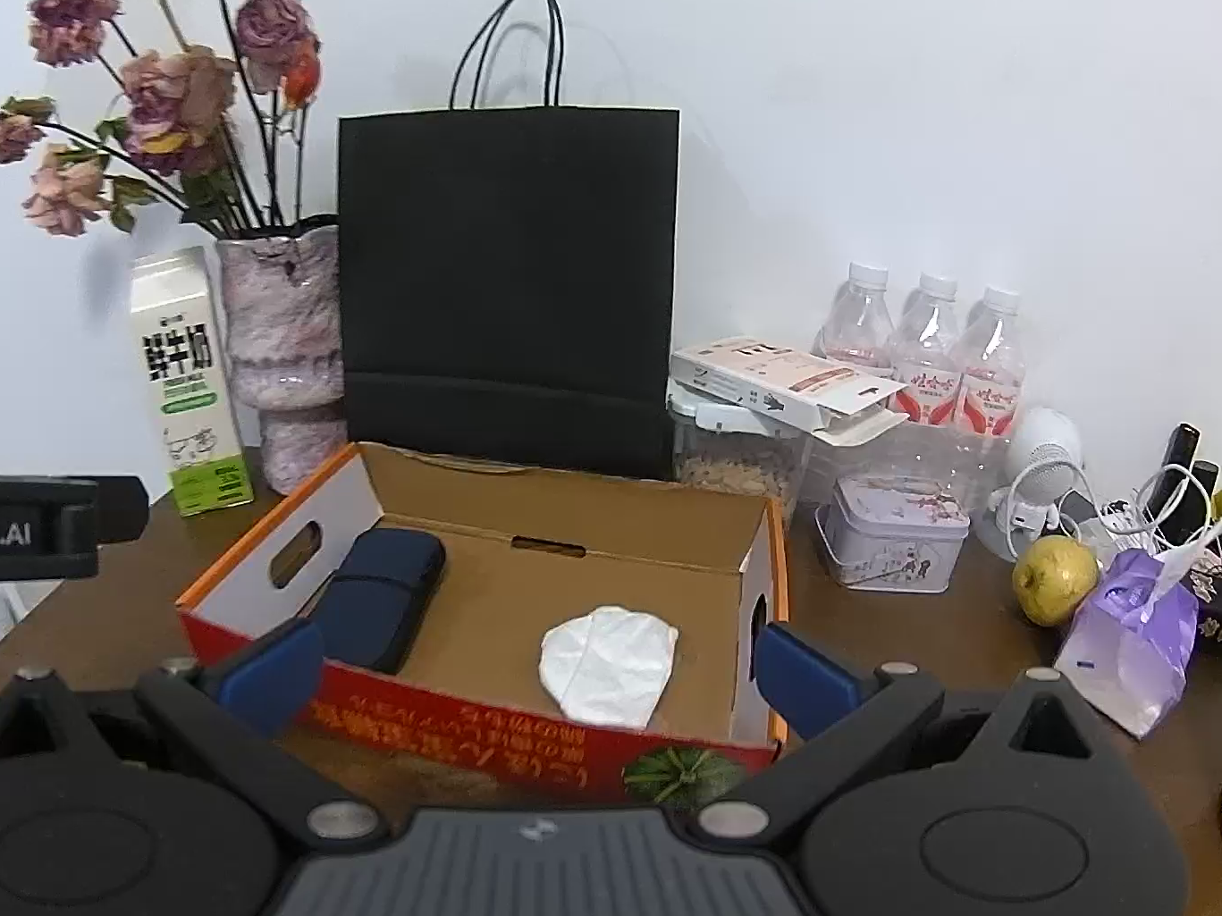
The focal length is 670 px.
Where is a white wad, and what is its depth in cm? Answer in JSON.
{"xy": [609, 660], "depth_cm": 38.4}
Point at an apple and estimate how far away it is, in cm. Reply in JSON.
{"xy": [1056, 568], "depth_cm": 37.3}
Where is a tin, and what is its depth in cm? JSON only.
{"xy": [893, 544], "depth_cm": 43.5}
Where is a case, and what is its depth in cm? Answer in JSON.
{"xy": [388, 593], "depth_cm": 41.1}
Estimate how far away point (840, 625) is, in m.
0.424
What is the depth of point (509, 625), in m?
0.436
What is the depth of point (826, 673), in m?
0.101
